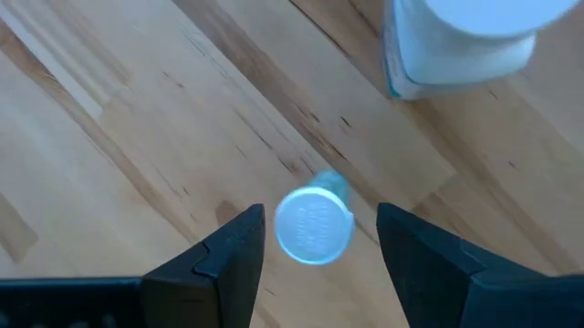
**Question:** The white cap: how wide? No need to be exact.
**Answer:** 1 in.

**Question:** What is the true 3D distance from the larger white bottle seen at (x=456, y=46) to the white cap seen at (x=314, y=226)? No need to be exact.
**Answer:** 3 in.

**Question:** I want the one farther from the camera, the white cap or the larger white bottle.
**Answer:** The white cap.

